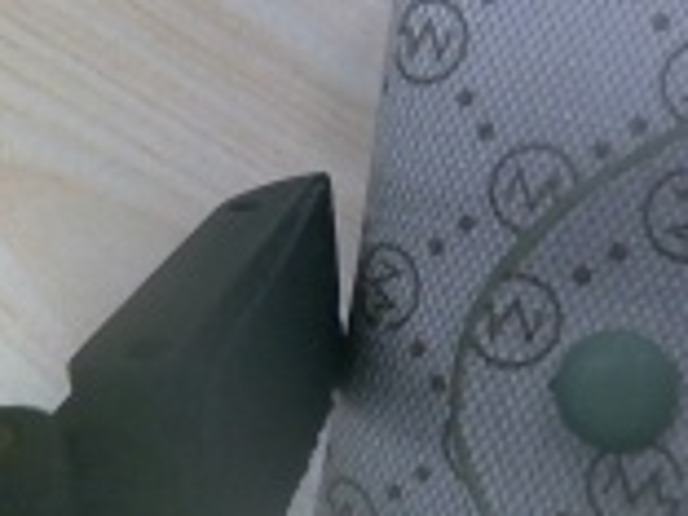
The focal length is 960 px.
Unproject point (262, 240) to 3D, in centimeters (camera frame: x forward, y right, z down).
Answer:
(8.4, -0.6, -0.2)

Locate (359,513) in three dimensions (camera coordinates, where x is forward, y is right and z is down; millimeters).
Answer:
(100, 2, 25)

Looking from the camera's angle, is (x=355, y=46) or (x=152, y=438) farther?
(x=355, y=46)

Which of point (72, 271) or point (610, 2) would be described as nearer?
point (610, 2)

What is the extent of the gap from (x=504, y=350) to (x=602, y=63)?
2.7 cm

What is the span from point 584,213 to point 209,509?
0.037 metres

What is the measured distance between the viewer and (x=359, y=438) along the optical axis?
0.326 ft

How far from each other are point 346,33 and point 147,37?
0.027 metres

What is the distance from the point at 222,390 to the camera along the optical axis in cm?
7.3

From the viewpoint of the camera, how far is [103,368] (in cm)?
7.0

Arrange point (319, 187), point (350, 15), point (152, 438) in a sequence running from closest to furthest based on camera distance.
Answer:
point (152, 438) < point (319, 187) < point (350, 15)

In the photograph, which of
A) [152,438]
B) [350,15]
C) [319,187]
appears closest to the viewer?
[152,438]

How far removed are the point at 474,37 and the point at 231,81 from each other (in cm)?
4.3

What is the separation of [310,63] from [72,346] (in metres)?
0.049

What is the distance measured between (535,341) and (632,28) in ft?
0.098

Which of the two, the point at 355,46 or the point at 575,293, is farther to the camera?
the point at 355,46

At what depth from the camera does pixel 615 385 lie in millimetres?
81

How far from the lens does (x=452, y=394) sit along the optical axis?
9.0 cm

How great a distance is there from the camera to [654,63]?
0.082 metres

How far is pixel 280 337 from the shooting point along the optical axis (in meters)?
0.083

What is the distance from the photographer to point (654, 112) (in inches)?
3.24

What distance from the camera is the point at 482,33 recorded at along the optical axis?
0.089 m

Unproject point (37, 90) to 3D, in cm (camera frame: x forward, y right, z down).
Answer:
(13.5, -3.9, -2.2)
